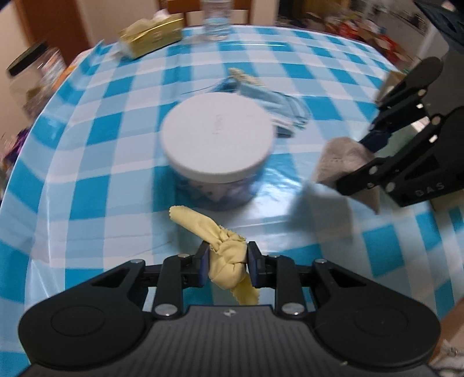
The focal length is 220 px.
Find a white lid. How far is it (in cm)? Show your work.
Pixel: (216, 138)
Edges: (161, 137), (273, 137)
Span in pixels = 273 - 161 = 112 px
Actual span ≈ 9.3 cm
Distance = focal length * actual span / span in pixels = 220 * 9.3 / 112 = 18.3 cm
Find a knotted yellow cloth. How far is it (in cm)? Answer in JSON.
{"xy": [228, 246], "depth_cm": 14.0}
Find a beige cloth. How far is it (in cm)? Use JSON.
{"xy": [342, 156], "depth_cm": 16.3}
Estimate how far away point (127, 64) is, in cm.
35.8
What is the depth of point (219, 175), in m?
0.16
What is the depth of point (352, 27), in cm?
193.0
